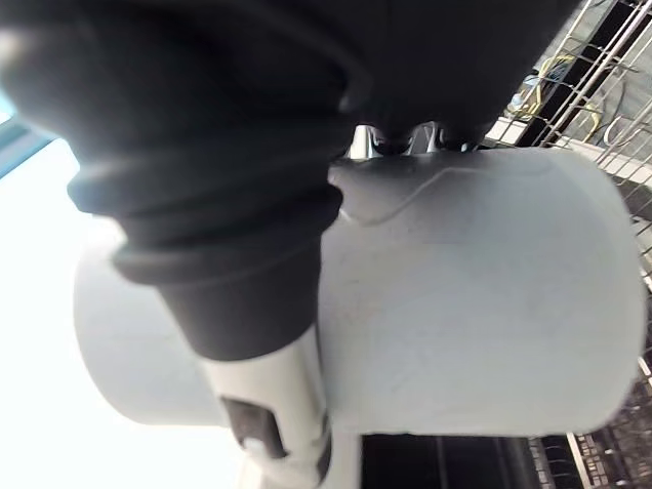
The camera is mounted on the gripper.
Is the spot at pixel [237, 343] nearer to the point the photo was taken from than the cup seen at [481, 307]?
yes
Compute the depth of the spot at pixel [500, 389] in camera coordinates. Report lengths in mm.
90 mm
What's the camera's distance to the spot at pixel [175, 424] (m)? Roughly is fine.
0.10 m
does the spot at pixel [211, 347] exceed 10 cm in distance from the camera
no
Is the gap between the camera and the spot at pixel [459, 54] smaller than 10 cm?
yes
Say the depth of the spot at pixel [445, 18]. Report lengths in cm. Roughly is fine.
5 cm
